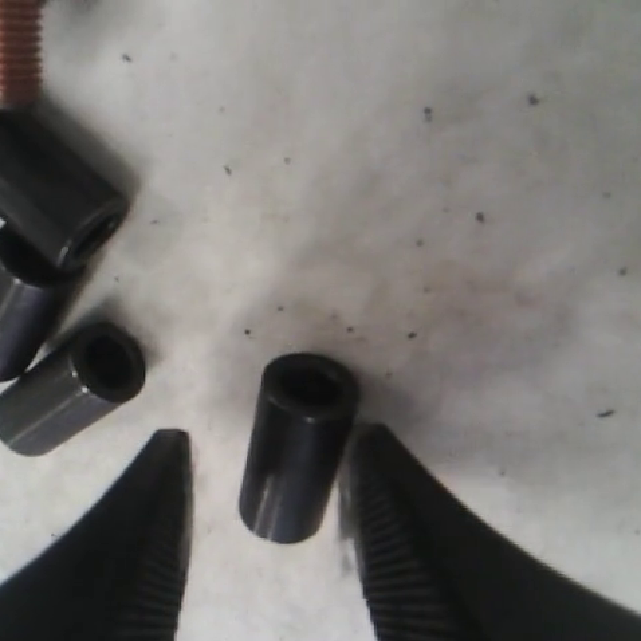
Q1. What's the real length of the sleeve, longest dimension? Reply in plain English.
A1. About 1.5 inches, I think.

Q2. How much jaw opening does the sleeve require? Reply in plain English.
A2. 0.7 inches

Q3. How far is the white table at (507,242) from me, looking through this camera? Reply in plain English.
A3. Around 4.0 inches.

